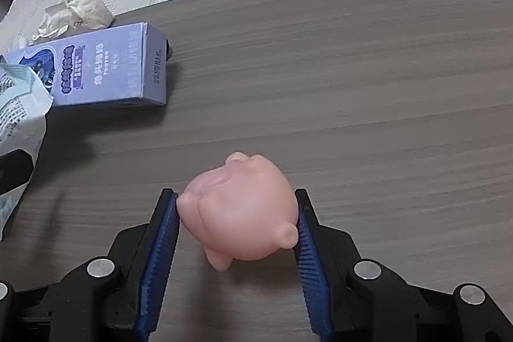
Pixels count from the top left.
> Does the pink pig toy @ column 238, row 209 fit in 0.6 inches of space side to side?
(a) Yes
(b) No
b
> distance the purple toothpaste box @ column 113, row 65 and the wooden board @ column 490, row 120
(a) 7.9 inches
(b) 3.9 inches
a
